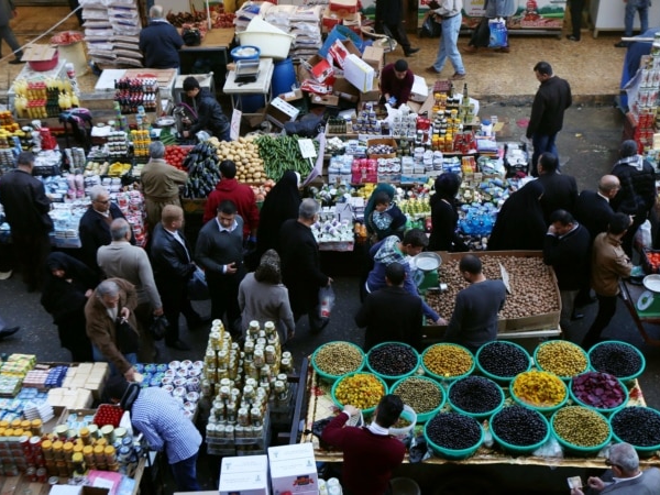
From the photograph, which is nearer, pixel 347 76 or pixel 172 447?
pixel 172 447

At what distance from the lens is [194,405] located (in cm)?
668

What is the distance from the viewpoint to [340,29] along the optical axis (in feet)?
42.2

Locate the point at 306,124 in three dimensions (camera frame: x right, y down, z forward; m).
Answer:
(-0.33, -1.73, 10.75)

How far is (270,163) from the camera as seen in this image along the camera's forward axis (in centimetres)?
1020

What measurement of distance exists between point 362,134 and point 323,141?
2.33ft

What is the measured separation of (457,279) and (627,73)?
6325 mm

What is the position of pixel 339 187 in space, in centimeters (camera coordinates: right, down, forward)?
(12, -79, 998)

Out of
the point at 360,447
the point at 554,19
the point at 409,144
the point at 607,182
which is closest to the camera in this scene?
the point at 360,447

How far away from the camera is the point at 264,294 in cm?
688

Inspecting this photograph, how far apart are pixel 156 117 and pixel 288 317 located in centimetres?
535

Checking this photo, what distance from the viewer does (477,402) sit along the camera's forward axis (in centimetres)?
635

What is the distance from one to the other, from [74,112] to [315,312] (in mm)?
5204

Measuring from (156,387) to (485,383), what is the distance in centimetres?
274

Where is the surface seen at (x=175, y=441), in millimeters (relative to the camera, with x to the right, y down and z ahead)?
(-1214, 1525, 5978)

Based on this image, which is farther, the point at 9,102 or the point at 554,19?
the point at 554,19

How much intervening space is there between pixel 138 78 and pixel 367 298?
6.70 m

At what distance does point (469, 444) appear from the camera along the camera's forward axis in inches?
236

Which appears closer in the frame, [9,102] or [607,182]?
[607,182]

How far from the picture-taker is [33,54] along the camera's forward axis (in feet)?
38.9

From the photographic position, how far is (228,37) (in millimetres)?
13237

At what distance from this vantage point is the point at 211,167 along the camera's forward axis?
32.0 ft

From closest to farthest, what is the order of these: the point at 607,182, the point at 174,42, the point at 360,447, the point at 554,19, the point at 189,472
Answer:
1. the point at 360,447
2. the point at 189,472
3. the point at 607,182
4. the point at 174,42
5. the point at 554,19
